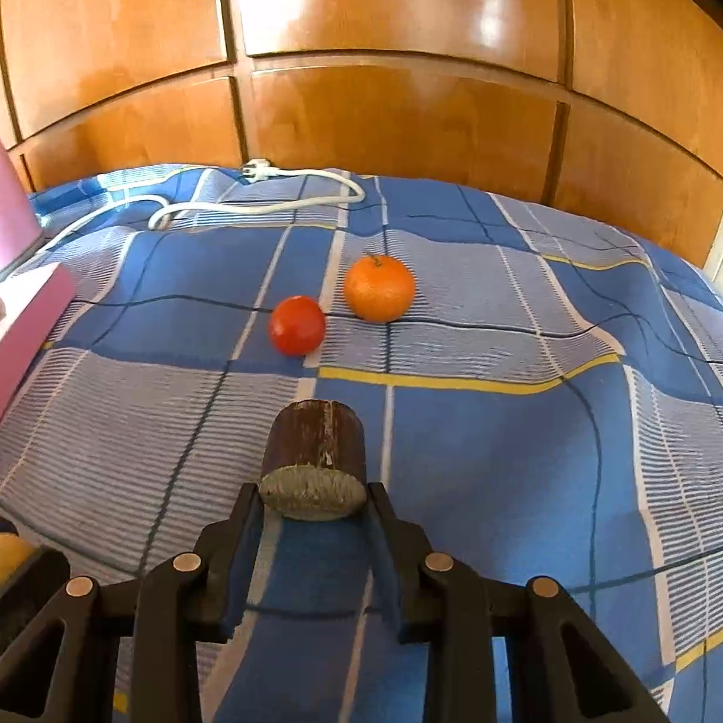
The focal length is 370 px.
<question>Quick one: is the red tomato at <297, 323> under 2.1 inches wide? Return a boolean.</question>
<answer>true</answer>
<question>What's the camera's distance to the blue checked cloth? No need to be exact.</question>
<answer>~5 inches</answer>
